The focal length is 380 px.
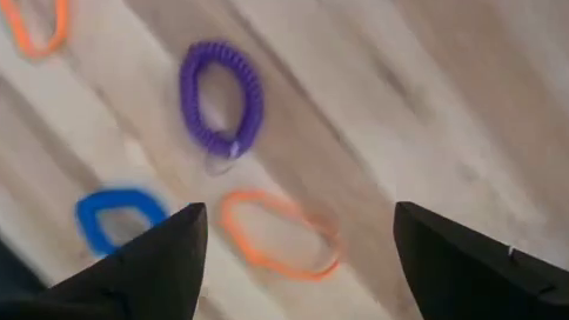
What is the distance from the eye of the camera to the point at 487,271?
69 mm

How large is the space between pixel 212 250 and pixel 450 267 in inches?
6.76

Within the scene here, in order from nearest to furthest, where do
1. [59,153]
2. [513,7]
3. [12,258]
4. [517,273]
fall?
[517,273] → [513,7] → [59,153] → [12,258]

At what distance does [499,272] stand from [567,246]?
0.168 meters

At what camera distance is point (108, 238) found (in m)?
0.228

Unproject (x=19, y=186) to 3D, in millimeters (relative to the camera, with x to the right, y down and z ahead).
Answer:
(-171, 17, 238)

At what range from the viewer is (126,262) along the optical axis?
0.223 ft

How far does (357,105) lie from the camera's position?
7.40 inches

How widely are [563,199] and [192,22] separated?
202 mm

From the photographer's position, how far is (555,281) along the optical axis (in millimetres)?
64

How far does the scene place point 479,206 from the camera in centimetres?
19.6

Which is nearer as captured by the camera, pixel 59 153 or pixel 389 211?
pixel 389 211

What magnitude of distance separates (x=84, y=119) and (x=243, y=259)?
0.124 meters

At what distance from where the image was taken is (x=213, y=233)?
22.6 cm

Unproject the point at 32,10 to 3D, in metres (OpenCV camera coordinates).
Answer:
(-0.136, -0.081, 0.196)

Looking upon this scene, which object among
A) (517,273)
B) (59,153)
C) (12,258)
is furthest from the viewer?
(12,258)

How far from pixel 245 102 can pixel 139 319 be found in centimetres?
14.1

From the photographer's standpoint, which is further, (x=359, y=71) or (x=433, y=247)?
(x=359, y=71)

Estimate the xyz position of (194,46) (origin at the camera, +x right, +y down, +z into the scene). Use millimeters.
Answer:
(-46, -58, 190)

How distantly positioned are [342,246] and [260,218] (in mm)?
49

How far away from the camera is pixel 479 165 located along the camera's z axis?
18.9 centimetres

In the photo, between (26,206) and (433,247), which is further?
(26,206)

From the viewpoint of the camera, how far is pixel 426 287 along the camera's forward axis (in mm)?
91
